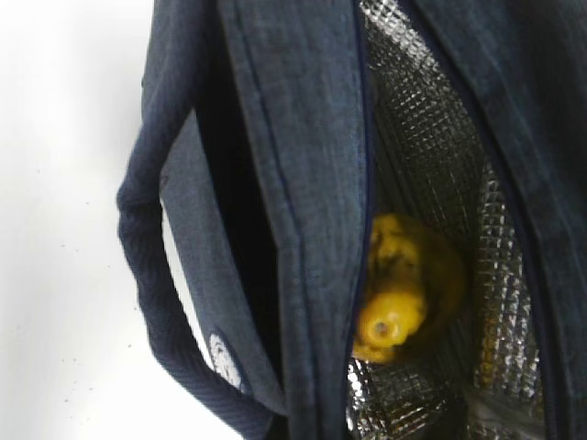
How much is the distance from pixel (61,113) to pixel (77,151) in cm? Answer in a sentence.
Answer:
distance from pixel (61,113) to pixel (77,151) is roughly 1.7 centimeters
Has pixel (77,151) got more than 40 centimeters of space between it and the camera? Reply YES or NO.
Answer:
NO
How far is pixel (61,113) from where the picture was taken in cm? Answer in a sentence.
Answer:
The range from the camera to pixel (61,113) is 19.1 centimeters.
